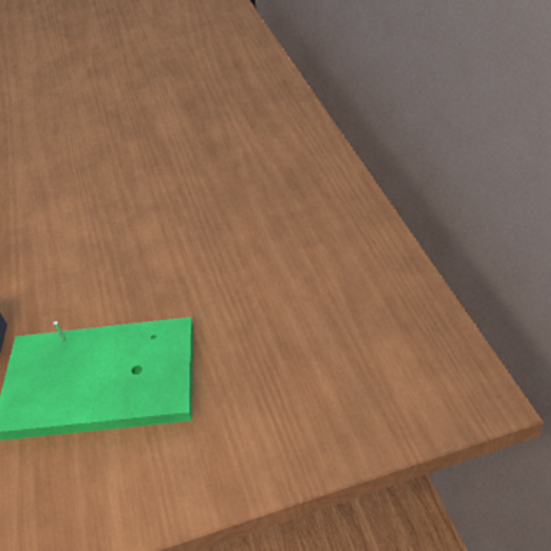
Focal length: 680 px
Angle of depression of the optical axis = 46 deg
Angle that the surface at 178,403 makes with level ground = 0 deg
